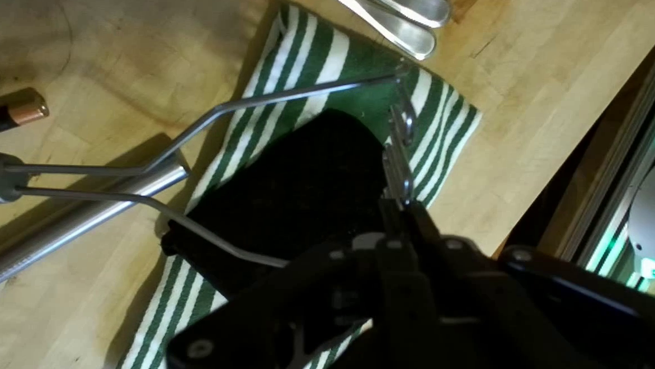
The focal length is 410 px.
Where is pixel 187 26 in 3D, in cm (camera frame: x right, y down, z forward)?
(-9.0, -10.2, 26.3)

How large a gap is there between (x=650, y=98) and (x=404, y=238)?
46.7 cm

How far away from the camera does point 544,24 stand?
0.326 m

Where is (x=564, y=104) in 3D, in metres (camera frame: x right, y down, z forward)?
(0.200, -0.068, 0.351)

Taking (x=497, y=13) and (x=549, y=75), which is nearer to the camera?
(x=497, y=13)

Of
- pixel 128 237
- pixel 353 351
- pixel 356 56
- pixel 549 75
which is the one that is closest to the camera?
pixel 353 351

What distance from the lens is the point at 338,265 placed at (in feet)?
0.382

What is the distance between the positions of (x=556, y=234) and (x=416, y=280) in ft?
1.602

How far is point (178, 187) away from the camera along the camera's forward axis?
0.290 meters

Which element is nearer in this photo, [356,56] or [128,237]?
[356,56]

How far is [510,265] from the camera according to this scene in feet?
0.388

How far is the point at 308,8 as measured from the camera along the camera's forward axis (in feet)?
0.914

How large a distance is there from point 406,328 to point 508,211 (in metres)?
0.318

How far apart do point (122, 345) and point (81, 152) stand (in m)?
0.152

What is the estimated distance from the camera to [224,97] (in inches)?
11.06

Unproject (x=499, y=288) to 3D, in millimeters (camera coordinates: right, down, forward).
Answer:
(41, 25, 99)

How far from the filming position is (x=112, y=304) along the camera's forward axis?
30.2 centimetres

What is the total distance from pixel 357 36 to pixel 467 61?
0.300 ft

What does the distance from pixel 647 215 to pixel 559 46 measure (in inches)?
9.65

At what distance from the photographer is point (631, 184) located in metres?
0.458

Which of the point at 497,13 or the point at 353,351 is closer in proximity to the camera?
the point at 353,351

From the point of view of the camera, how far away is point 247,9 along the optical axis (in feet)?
0.883

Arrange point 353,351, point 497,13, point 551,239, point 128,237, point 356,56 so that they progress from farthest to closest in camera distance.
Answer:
point 551,239 → point 497,13 → point 128,237 → point 356,56 → point 353,351
